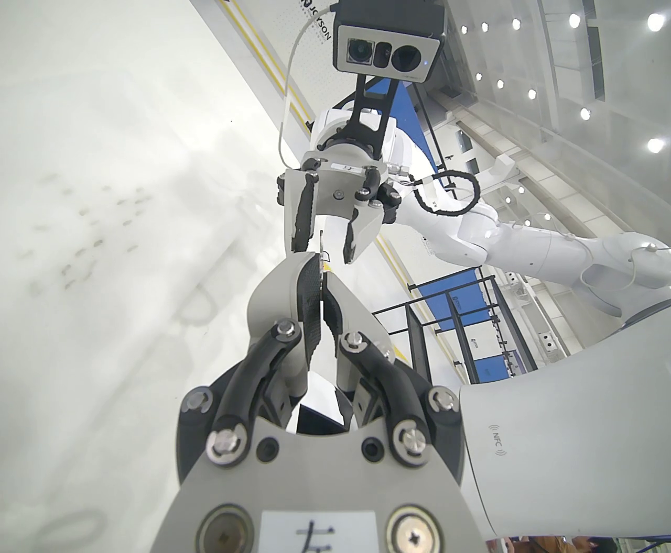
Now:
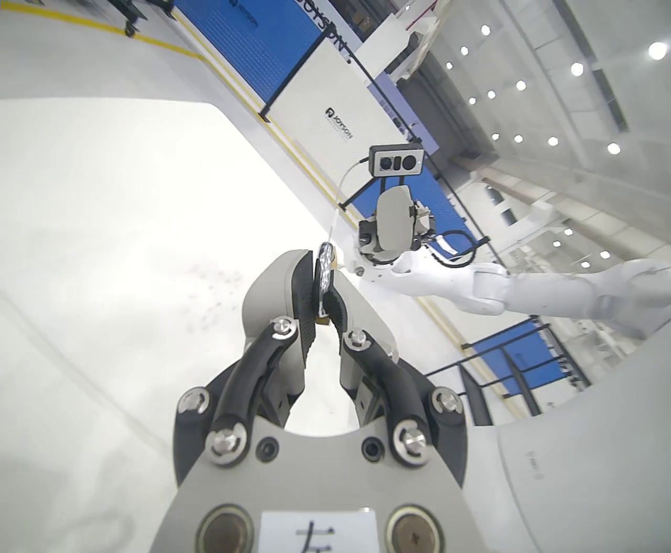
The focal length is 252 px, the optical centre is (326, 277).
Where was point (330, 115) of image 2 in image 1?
[306, 4]
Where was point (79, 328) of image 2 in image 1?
out of view
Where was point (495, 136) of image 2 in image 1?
[478, 76]
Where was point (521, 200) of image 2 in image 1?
[487, 151]
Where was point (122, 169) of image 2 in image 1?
out of view
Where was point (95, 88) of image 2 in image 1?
out of view
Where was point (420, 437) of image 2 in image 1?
on the gripper
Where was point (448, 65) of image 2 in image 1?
out of view
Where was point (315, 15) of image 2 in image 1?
out of view
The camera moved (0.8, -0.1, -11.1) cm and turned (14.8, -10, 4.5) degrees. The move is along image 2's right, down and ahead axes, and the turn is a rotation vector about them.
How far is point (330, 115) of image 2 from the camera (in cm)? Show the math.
Match in image 1: (306, 4)
Lens distortion: too large to triangulate
Estimated depth ≈ 262.1 cm
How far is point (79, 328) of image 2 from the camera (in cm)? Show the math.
Match in image 1: out of view, so can't triangulate
Estimated depth ≈ 19.9 cm
